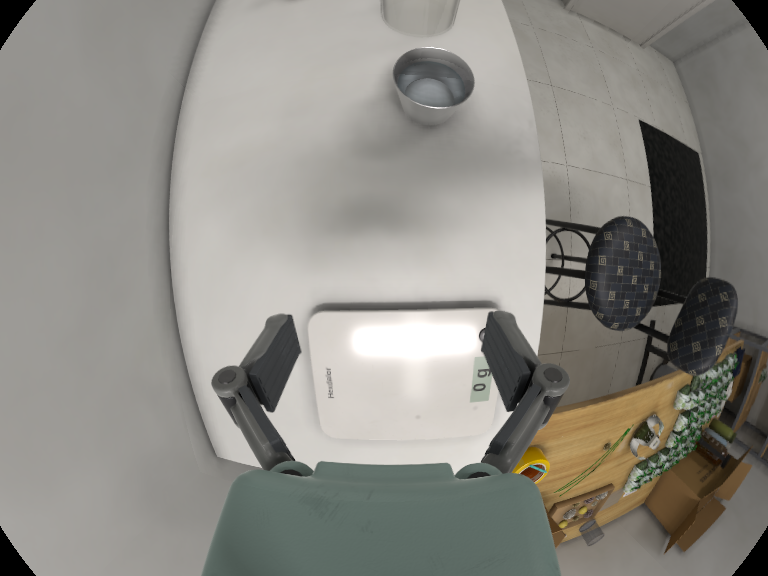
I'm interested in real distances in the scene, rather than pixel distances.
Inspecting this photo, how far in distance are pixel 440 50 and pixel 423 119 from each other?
0.081 meters

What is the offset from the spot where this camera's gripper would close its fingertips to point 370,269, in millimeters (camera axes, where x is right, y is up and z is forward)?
(-18, 42, 158)

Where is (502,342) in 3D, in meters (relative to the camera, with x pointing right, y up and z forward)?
(0.051, -0.023, 0.107)

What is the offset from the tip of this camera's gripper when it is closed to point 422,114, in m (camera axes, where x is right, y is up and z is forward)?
(0.035, 0.196, 0.098)

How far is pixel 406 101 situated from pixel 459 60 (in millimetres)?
77

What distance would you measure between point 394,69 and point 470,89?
2.99 inches

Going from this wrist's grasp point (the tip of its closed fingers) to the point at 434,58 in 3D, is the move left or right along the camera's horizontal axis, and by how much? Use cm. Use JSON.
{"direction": "right", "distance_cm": 5.0}

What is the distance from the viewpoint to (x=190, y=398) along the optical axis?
32.4 centimetres

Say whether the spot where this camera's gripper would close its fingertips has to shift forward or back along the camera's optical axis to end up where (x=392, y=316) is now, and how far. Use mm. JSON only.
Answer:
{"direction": "forward", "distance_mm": 146}

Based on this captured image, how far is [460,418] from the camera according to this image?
297 millimetres

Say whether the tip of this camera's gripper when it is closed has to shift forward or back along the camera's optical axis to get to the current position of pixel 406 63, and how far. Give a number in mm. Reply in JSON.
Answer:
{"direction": "forward", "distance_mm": 78}

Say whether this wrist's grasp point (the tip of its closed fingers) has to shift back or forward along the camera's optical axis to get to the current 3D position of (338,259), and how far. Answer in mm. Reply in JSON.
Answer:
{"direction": "forward", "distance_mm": 158}

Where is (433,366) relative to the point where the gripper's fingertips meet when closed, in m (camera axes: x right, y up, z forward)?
(0.051, -0.064, 0.153)

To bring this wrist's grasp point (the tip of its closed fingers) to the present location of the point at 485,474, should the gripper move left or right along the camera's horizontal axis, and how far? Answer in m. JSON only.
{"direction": "right", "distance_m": 0.022}

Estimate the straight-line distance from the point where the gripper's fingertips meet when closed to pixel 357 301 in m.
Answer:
0.167

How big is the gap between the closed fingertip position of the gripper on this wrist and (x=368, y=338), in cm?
15.6

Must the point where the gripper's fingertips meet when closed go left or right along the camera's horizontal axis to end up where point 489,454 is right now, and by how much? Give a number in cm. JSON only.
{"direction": "right", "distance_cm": 2.9}

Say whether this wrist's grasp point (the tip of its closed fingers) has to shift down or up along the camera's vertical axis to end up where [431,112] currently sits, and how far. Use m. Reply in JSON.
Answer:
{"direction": "up", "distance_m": 0.190}

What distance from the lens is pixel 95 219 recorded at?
0.168 meters

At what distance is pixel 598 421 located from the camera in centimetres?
49.8
